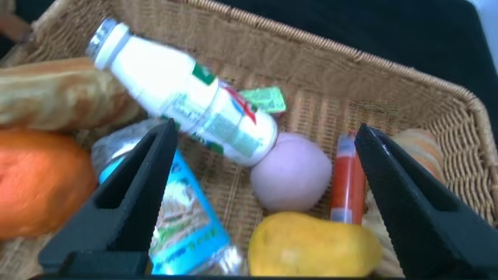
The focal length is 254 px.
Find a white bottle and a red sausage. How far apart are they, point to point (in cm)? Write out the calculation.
White bottle: at (187, 98), depth ≈ 15.5 cm
Red sausage: at (347, 183), depth ≈ 22.6 cm
Offset across the image ≈ 14.1 cm
Depth offset = 22.6 - 15.5 = 7.1 cm
Total distance = √(offset across the image² + depth offset²) = √(14.1² + 7.1²) = 15.8 cm
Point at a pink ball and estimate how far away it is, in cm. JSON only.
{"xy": [292, 171], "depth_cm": 18.9}
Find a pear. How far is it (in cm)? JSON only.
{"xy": [312, 245], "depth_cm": 15.7}
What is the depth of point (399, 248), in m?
0.091
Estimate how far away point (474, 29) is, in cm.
41.5
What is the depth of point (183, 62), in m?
0.156
